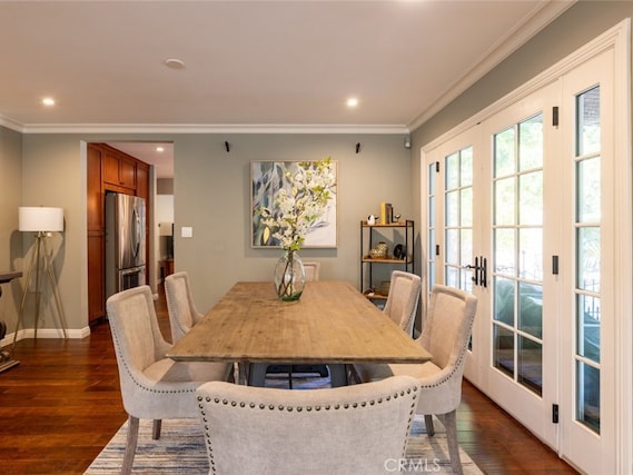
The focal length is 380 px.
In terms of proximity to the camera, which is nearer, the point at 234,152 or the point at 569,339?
the point at 569,339

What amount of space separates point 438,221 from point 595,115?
1871mm

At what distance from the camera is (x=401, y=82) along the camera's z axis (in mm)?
3069

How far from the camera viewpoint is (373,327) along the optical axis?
1.66m

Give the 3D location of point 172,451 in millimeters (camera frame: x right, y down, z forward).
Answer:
(-779, 1158, 2011)

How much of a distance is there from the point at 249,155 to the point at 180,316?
95.0 inches

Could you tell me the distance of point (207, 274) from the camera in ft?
13.9

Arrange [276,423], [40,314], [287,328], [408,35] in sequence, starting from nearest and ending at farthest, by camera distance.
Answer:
[276,423], [287,328], [408,35], [40,314]

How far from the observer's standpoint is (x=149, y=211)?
6.62m

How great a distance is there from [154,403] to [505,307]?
86.2 inches

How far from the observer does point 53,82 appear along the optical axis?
2.93m

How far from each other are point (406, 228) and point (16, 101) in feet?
13.3

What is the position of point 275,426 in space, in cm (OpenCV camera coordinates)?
(-8, 39, 76)

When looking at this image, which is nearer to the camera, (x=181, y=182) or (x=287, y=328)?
(x=287, y=328)

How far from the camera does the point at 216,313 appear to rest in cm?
190

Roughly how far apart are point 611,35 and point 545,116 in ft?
1.62

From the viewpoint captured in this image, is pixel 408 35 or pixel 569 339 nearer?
pixel 569 339

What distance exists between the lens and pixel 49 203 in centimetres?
417

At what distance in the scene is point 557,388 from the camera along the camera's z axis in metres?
2.04

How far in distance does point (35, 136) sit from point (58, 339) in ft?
7.58

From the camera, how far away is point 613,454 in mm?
1676

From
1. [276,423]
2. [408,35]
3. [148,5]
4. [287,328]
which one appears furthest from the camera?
[408,35]

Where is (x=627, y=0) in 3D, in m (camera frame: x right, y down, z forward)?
(1.29, -0.98, 1.61)
